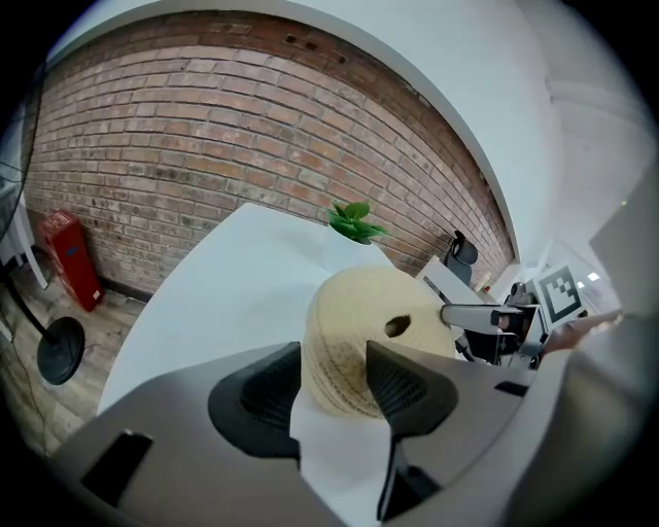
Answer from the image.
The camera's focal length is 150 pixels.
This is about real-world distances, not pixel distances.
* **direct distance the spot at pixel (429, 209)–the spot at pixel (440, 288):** 42.1 centimeters
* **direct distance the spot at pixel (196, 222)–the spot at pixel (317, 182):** 52.1 centimeters
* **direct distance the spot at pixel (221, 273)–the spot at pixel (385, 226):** 71.0 centimeters
